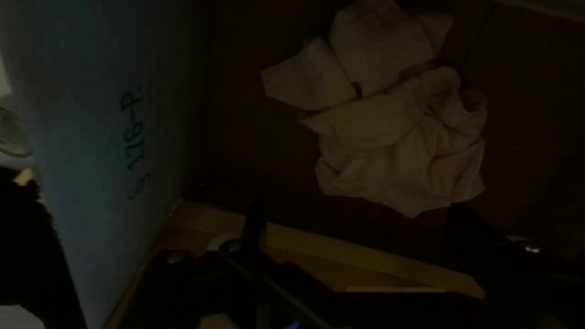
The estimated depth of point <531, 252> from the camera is 11.5 cm.
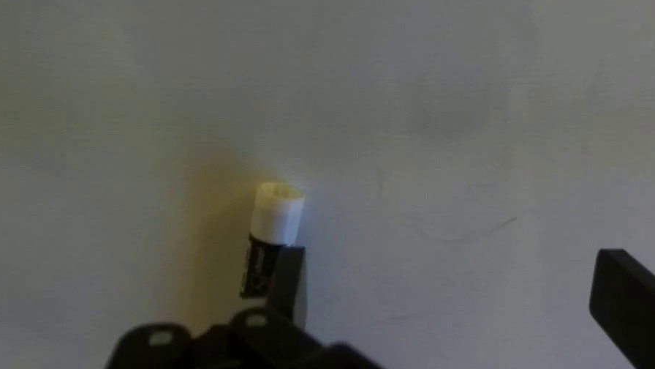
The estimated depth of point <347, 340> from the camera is 24.7 cm.
